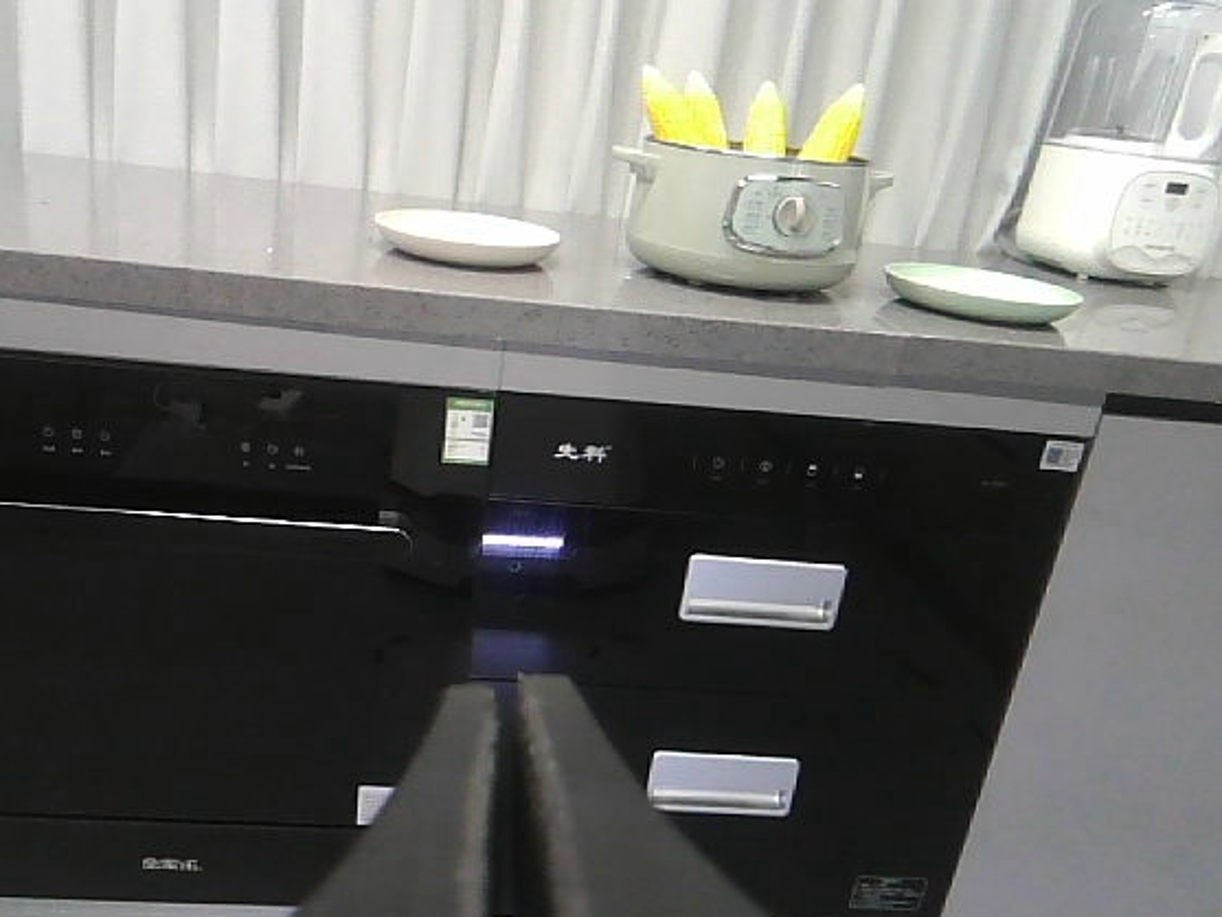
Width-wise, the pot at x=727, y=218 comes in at 13 centimetres.
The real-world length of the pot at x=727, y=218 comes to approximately 24 centimetres.
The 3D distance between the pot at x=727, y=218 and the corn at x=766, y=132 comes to 17 centimetres.
